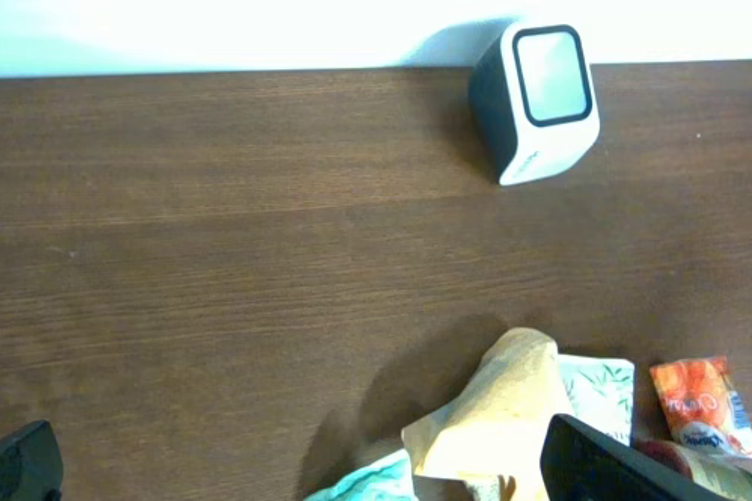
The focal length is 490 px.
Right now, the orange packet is 44.5 centimeters from the gripper tips.
